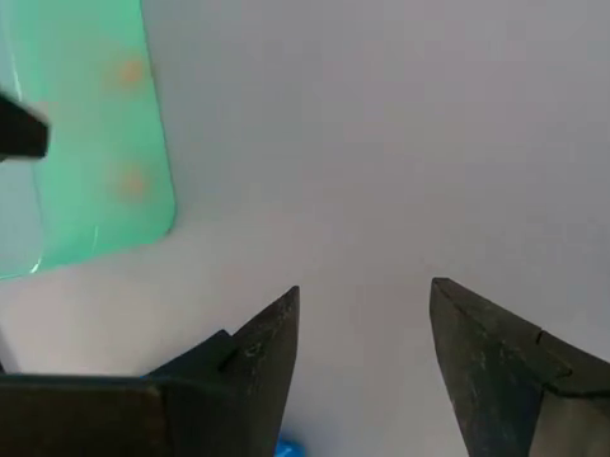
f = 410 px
Query: Which is nearest the camera out of pixel [130, 61] and pixel [36, 48]?
Result: pixel [36, 48]
Query: how far past pixel [465, 396] is pixel [372, 165], depth-wise
I need it in cm.
Result: 6.7
Query: For my depth test, please say which of pixel [512, 18] and pixel [392, 352] is the farther object.
Result: pixel [392, 352]
